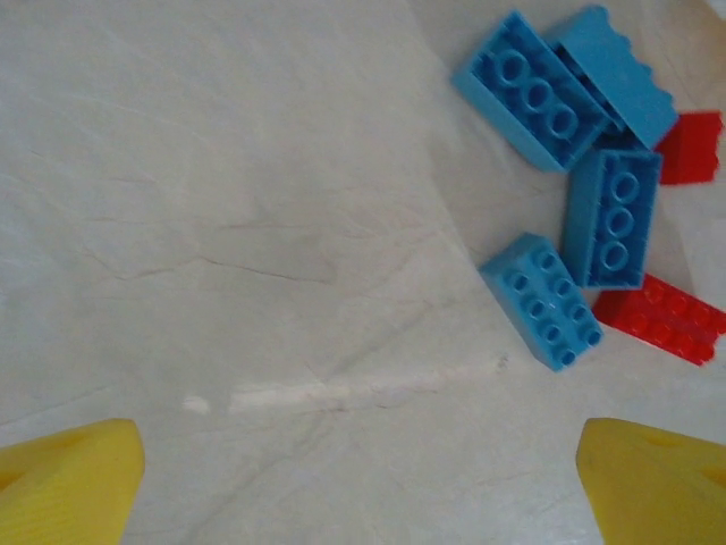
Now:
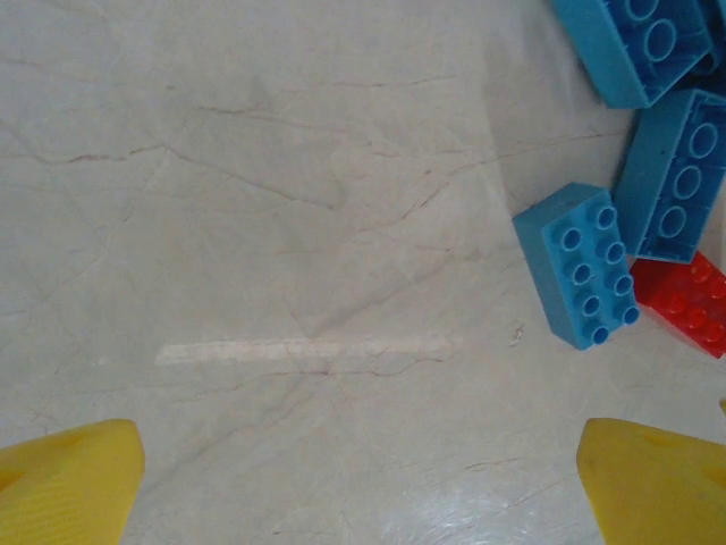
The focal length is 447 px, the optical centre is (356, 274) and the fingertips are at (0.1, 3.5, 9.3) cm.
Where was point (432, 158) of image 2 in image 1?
[399, 232]
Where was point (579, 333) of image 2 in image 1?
[550, 357]
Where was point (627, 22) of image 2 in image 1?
[530, 112]
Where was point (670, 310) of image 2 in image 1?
[634, 329]
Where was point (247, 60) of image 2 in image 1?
[249, 190]
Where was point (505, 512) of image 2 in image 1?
[526, 523]
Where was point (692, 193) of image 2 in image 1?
[628, 231]
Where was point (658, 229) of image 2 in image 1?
[603, 264]
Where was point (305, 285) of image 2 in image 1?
[314, 342]
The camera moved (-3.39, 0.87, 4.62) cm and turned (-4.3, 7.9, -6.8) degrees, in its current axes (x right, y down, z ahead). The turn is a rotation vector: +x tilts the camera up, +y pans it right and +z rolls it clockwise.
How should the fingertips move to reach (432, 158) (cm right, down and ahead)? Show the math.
Match in image 1: (399, 232)
Lens distortion: small
Corrected for the turn = (399, 232) rotated by (4.3, -7.9, 6.8) degrees = (344, 200)
Parallax in x = 344 - 432 = -88 px
Pixels from centre = 344 - 356 = -12 px
Depth = (focal length * move right - pixels from centre * move ahead) / parallax = (447 * (-3.39) - (-12) * 4.62) / (-88) = (-1515.33 - (-55.44)) / (-88) = -1459.89 / (-88) = 16.6 cm
Right of the camera = (x - centre x) * depth / focal length = (432 - 356) * 16.6 / 447 = 2.8 cm
Down from the camera = (y - centre y) * depth / focal length = (158 - 274) * 16.6 / 447 = -4.3 cm
Offset = (right, down, depth) - fingertips = (2.8, -4.3, 16.6) - (0.1, 3.5, 9.3) = (2.7, -7.8, 7.3) cm
Would the fingertips close on that exact spot? no
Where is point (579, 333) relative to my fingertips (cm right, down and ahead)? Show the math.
Match in image 1: (550, 357)
Lens distortion: small
Corrected for the turn = (550, 357) rotated by (4.3, -7.9, 6.8) degrees = (470, 337)
Parallax in x = 470 - 579 = -109 px
Pixels from centre = 470 - 356 = 114 px
Depth = (focal length * move right - pixels from centre * move ahead) / parallax = (447 * (-3.39) - 114 * 4.62) / (-109) = (-1515.33 - 526.68) / (-109) = -2042.01 / (-109) = 18.7 cm
Right of the camera = (x - centre x) * depth / focal length = (579 - 356) * 18.7 / 447 = 9.3 cm
Down from the camera = (y - centre y) * depth / focal length = (333 - 274) * 18.7 / 447 = 2.5 cm
Offset = (right, down, depth) - fingertips = (9.3, 2.5, 18.7) - (0.1, 3.5, 9.3) = (9.2, -1.0, 9.4) cm
Would the fingertips close on that exact spot? no
